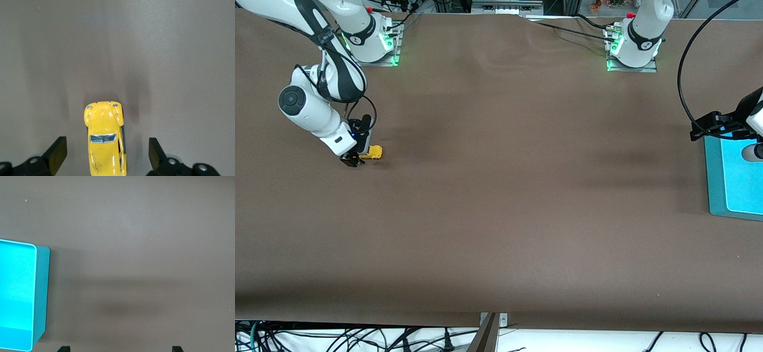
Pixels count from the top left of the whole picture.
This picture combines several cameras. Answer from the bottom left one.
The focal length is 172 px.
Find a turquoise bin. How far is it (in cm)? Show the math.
Pixel: (16, 296)
Edge pixels: (13, 350), (19, 242)
Span in pixels = sqrt((19 - 13)^2 + (350 - 242)^2) = 108 px
Physical span: about 33.4 cm
Distance from the camera = focal length * physical span / span in pixels = 172 * 33.4 / 108 = 53.2 cm
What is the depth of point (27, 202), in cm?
51.4
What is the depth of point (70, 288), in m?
0.576
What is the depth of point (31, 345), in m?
0.509
